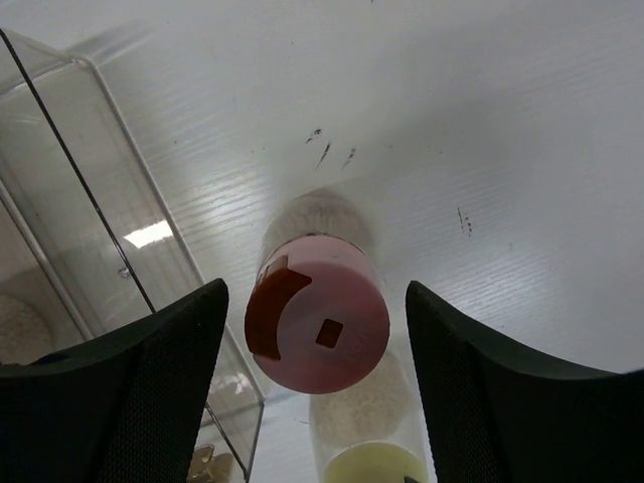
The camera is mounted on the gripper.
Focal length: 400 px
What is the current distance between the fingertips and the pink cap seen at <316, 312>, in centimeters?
2.5

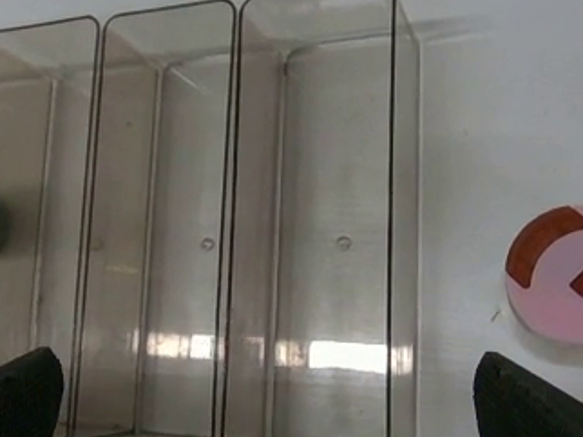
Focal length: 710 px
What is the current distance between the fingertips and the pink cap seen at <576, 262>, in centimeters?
13.6

